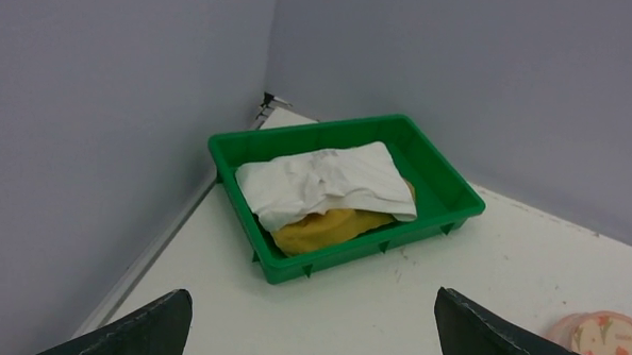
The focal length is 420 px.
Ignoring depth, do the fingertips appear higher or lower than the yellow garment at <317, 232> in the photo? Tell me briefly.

The fingertips are lower in the photo.

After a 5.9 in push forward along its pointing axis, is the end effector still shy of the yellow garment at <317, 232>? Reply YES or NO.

YES

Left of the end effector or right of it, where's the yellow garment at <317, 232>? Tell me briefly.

The yellow garment at <317, 232>? left.

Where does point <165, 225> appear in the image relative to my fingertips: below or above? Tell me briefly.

Point <165, 225> appears above the fingertips in the image.

